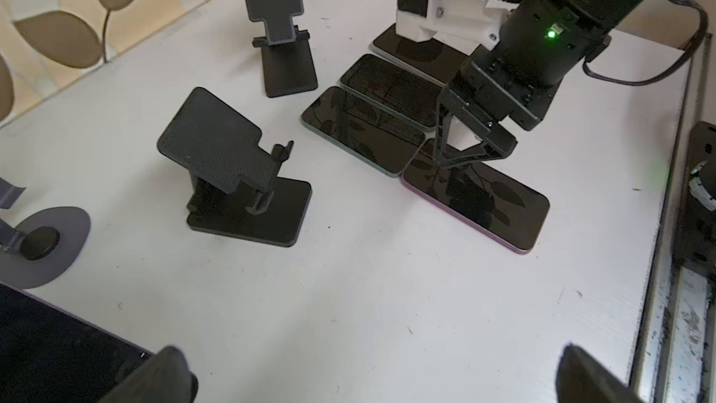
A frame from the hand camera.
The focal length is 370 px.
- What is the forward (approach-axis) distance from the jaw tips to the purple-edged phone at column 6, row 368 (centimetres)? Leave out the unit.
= 6.7
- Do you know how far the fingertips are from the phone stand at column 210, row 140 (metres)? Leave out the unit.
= 0.263
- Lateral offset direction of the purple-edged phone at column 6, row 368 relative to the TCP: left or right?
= left
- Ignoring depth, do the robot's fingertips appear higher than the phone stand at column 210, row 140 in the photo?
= no
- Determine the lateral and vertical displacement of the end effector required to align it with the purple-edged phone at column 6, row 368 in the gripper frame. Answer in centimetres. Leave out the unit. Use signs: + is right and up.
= (-18.9, -9.1)
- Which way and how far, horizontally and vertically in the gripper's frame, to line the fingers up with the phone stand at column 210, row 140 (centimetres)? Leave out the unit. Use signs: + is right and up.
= (-13.3, -4.2)
